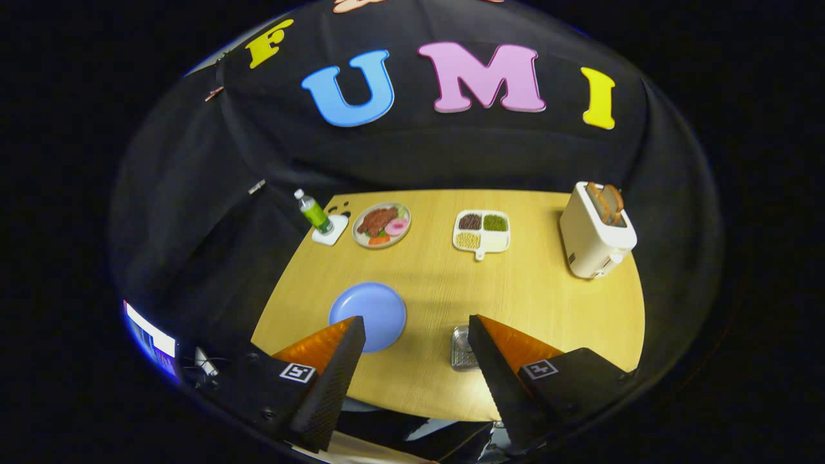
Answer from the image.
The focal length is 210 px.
If I stand where the camera is, which way do I move my hand to go from the toaster at (596, 232) to the green bottle at (314, 211), right or left?
(A) right (B) left
Answer: B
Sliding the toaster at (596, 232) straight sideways out of the frame, which way is the longer trip, left or right?
(A) right (B) left
Answer: B
Of the statements the toaster at (596, 232) is nearer or the green bottle at (314, 211) is nearer, regarding closeness to the lens, which one is an error?
(A) the green bottle is nearer (B) the toaster is nearer
Answer: A
